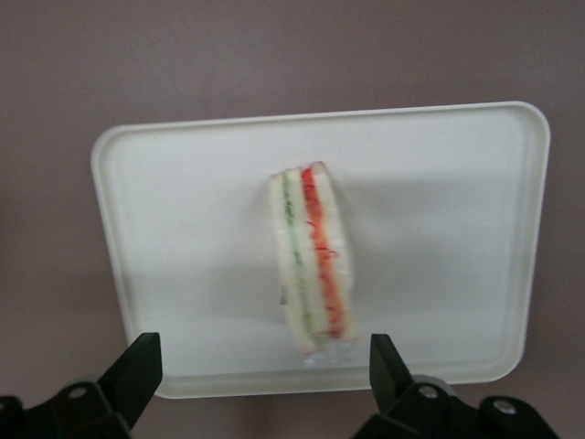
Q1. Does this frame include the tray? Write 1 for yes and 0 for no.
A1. 1

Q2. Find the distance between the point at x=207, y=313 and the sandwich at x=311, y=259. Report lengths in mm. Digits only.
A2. 151

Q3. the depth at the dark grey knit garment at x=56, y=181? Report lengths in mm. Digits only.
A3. Can't see any dark grey knit garment.

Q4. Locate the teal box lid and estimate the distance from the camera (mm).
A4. Not in the image.

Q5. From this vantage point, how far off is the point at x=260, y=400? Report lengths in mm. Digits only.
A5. 368

